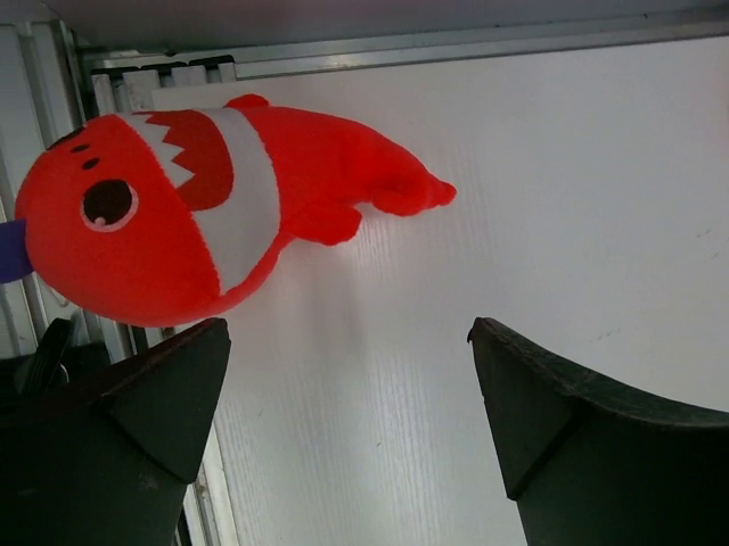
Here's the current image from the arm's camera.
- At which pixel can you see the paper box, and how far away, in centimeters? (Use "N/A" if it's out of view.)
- N/A
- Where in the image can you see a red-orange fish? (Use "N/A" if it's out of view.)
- column 195, row 209
